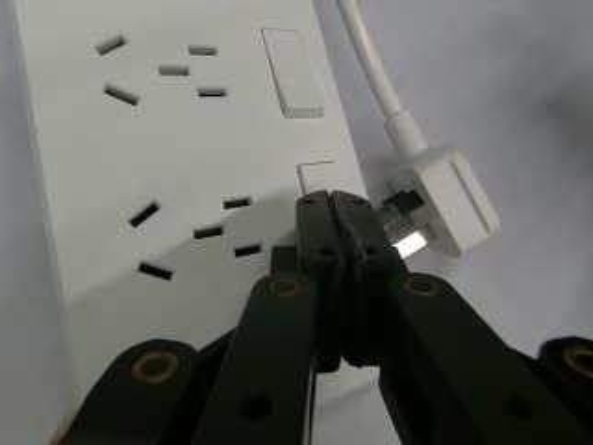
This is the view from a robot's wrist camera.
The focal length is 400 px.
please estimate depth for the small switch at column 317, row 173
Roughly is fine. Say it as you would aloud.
one hundred sixteen millimetres
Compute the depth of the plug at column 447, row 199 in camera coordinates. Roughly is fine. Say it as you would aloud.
one hundred twenty-eight millimetres
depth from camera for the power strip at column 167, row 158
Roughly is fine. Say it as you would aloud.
ninety-nine millimetres
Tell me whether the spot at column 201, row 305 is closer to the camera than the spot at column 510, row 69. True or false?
true
